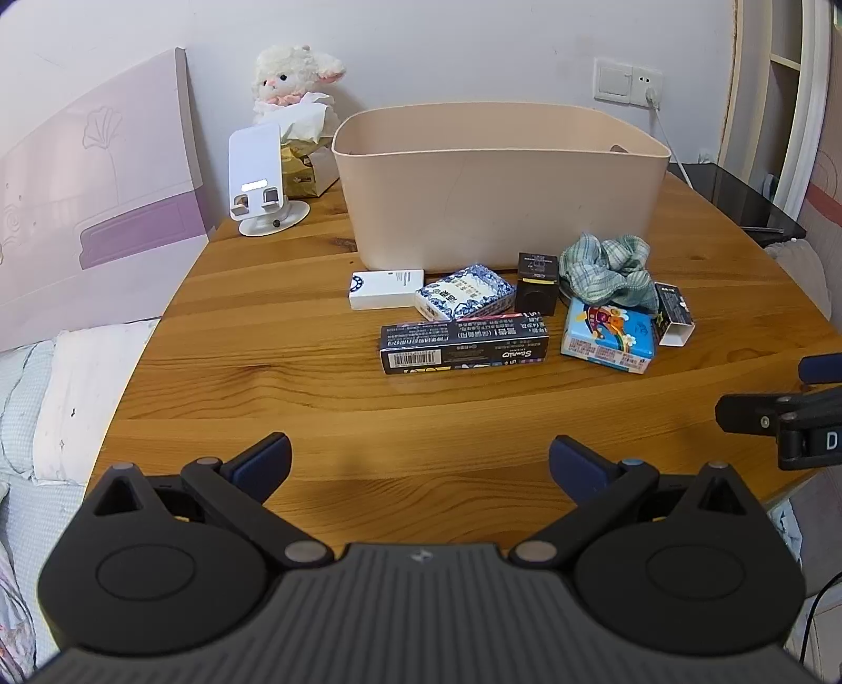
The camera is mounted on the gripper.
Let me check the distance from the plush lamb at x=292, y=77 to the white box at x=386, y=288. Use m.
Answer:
0.46 meters
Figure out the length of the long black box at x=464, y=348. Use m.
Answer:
0.11 meters
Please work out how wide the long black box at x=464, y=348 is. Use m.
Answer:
0.03 meters
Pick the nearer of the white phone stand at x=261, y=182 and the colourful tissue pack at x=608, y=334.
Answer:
the colourful tissue pack
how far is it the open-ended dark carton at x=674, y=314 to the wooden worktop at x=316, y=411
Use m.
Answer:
0.28 meters
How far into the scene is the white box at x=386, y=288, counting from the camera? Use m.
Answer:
0.32 meters
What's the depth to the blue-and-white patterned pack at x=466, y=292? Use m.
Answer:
0.29 meters
